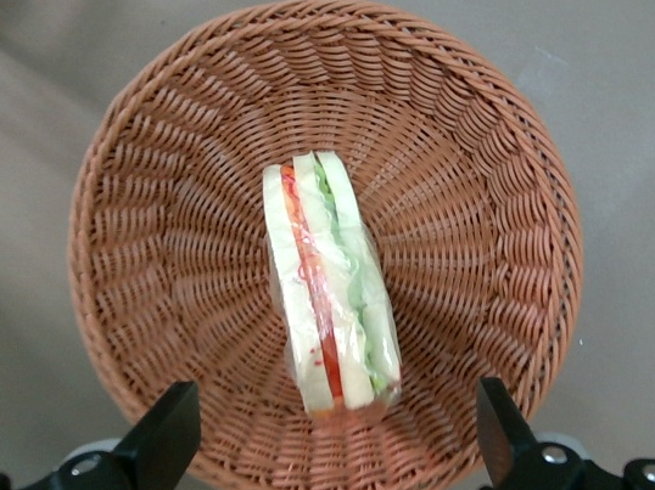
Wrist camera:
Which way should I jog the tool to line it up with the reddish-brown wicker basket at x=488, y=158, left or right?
Right
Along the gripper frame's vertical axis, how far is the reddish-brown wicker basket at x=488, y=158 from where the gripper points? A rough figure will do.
6 centimeters up
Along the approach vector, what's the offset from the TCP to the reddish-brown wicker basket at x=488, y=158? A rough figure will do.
13 centimeters
